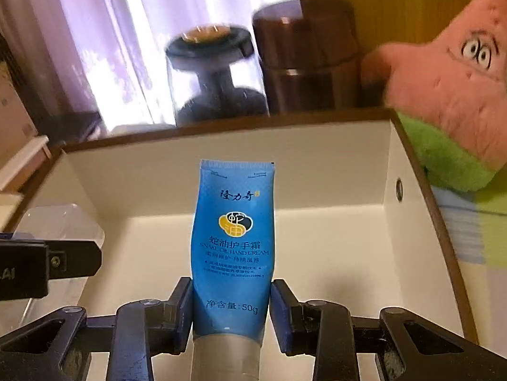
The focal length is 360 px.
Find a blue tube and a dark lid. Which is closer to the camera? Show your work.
Blue tube: pixel (234, 228), depth: about 14.9 cm
Dark lid: pixel (310, 33), depth: about 30.9 cm
Depths: 14.9 < 30.9
Answer: blue tube
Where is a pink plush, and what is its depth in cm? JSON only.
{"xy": [450, 82], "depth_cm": 28.4}
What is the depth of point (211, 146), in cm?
33.5
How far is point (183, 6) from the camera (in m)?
1.27
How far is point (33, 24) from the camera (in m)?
1.48
